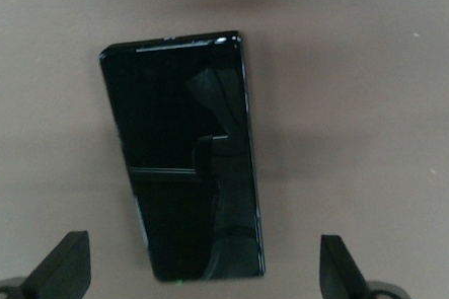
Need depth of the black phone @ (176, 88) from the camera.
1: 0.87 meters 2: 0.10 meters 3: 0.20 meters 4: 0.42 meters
3

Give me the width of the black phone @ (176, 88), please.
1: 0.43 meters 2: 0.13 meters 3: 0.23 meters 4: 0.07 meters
4

